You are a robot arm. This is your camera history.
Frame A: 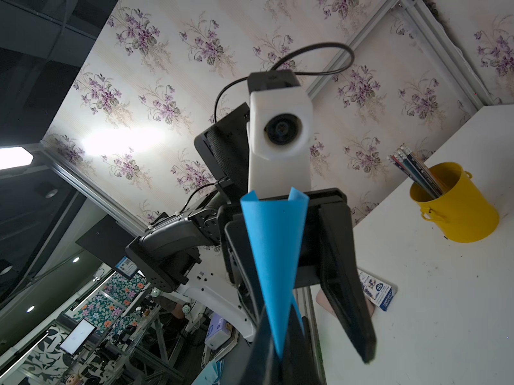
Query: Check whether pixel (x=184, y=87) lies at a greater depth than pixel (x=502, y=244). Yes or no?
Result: Yes.
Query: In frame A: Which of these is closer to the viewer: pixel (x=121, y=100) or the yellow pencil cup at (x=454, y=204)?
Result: The yellow pencil cup at (x=454, y=204).
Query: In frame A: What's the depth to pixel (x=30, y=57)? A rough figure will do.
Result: 84 in.
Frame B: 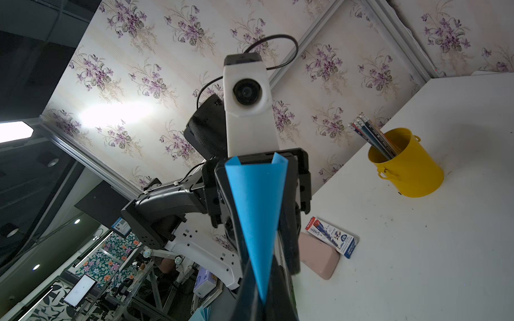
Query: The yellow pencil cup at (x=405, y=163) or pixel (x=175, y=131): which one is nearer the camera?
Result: The yellow pencil cup at (x=405, y=163).
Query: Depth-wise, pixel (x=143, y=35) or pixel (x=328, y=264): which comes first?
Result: Pixel (x=328, y=264).
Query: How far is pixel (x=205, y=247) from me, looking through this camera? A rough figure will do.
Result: 18 in.
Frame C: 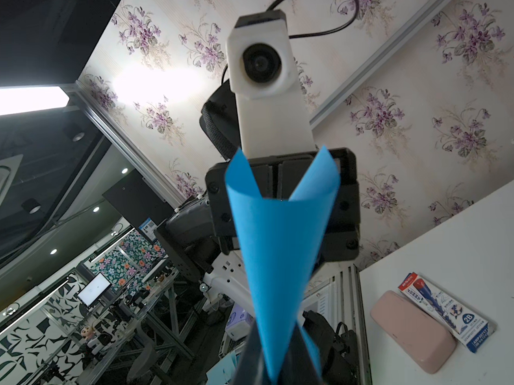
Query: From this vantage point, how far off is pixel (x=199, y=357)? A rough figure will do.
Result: 3 in.
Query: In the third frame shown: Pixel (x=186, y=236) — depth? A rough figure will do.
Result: 18 in.
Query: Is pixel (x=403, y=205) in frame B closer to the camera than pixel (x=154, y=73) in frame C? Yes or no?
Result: Yes.
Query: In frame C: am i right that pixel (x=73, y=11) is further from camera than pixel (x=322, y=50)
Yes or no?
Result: Yes.
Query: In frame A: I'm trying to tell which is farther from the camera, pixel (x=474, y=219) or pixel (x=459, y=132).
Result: Pixel (x=459, y=132).
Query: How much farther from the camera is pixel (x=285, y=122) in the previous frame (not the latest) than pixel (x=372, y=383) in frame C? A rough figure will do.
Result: 9 in.
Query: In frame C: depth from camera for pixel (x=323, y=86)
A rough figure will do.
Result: 25 in.
